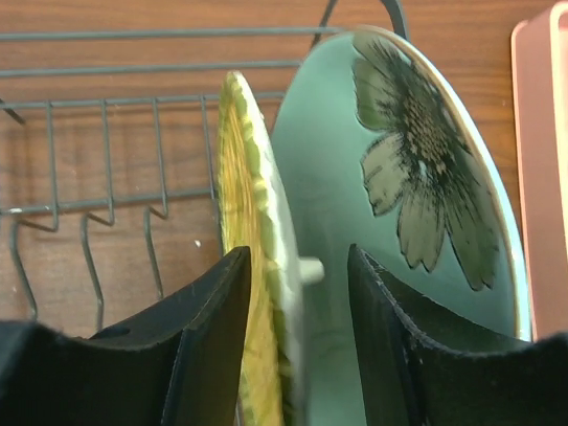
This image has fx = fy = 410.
**Question:** Would the surface at [41, 237] be more than 7.3 in from the camera in this shot? Return a boolean.
**Answer:** true

**Question:** Determine the distance from the surface at [213, 92] to the surface at [484, 66]. Answer in inches. Tell me briefly.
**Answer:** About 8.7 in, straight-line.

**Question:** Say whether the surface at [527, 34] sits closer to the lens than the surface at [72, 318] does. Return a boolean.
**Answer:** false

